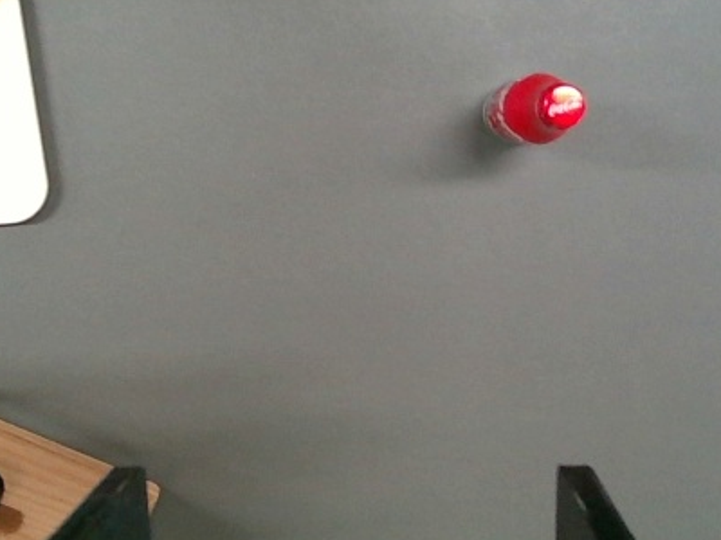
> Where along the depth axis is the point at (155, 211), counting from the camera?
609 millimeters
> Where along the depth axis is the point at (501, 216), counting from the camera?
604 millimeters
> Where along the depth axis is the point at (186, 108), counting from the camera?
590 millimeters
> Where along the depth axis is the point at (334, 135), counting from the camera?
593 millimeters
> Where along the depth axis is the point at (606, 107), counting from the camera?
583 millimeters
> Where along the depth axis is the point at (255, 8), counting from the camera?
573 millimeters
